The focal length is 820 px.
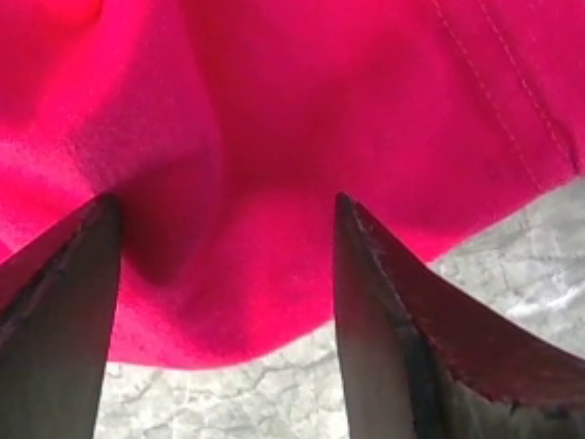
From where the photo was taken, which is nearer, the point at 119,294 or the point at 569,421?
the point at 569,421

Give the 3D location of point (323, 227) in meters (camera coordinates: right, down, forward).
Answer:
(0.006, 0.001, 0.162)

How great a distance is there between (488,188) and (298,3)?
5.0 cm

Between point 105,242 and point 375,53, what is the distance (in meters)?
0.058

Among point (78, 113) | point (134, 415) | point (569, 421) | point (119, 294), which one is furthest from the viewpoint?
point (134, 415)

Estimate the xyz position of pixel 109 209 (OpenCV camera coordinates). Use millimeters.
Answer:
(-31, -2, 139)

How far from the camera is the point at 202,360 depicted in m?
0.173

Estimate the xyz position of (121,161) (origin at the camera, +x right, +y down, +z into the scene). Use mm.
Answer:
(-30, -10, 142)

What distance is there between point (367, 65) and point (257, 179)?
30mm

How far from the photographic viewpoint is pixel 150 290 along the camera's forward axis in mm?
160

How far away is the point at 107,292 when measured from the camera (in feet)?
0.446

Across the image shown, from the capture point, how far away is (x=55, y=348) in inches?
4.07

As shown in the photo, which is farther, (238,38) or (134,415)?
(134,415)

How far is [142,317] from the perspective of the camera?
0.534ft

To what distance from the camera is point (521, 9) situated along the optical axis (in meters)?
0.140

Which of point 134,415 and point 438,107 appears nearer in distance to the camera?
point 438,107

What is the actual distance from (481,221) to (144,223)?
0.211 feet

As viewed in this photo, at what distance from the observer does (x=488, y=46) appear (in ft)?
0.469

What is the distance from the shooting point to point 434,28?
143 mm

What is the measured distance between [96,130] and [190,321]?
4.6cm

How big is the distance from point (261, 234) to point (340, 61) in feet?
0.122

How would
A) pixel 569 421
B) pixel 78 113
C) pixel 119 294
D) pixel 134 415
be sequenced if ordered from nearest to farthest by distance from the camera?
pixel 569 421, pixel 78 113, pixel 119 294, pixel 134 415

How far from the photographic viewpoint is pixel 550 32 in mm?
141
